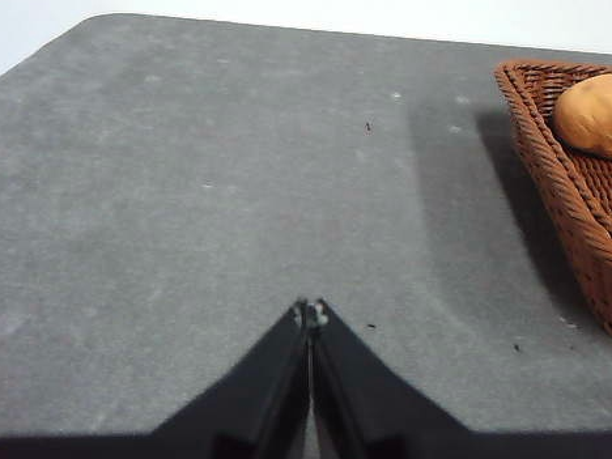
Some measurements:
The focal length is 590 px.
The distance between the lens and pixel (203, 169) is 41.8 cm.
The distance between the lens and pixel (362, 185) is 41.5 cm.
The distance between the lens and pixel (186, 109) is 49.7 cm.
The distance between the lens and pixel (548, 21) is 70.5 cm.
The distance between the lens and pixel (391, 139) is 47.7 cm.
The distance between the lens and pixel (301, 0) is 69.6 cm.
